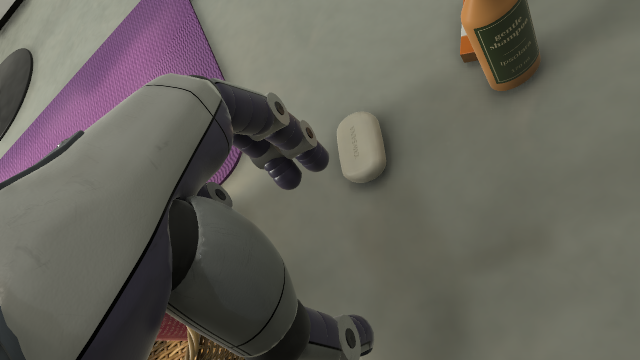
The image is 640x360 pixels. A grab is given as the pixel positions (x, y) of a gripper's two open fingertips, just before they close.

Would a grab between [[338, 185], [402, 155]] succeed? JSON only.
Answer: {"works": true}

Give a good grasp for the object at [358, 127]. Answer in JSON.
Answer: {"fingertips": [[337, 159], [393, 140]]}

